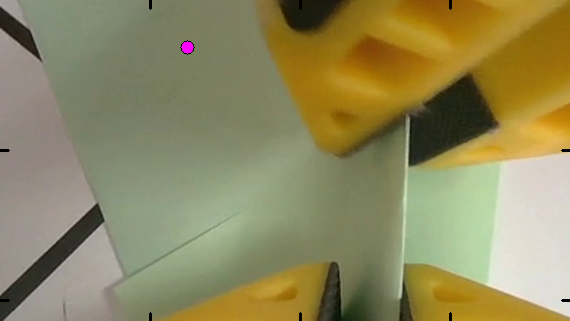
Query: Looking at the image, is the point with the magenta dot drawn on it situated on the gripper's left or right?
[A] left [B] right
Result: [A]
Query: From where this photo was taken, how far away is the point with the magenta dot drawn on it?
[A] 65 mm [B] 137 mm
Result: [B]
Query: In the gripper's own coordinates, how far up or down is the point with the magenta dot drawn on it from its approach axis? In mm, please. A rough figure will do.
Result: 18 mm up
